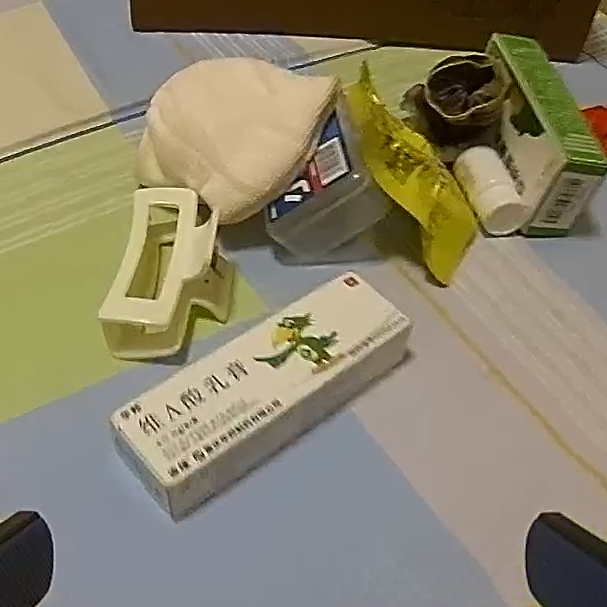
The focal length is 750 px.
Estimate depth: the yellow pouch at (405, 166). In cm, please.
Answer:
35 centimeters
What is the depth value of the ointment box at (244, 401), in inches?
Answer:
11 inches
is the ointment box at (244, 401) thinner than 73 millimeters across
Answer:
yes
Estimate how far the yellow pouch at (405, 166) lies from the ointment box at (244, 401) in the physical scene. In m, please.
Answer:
0.15 meters
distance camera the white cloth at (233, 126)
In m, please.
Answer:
0.34 meters
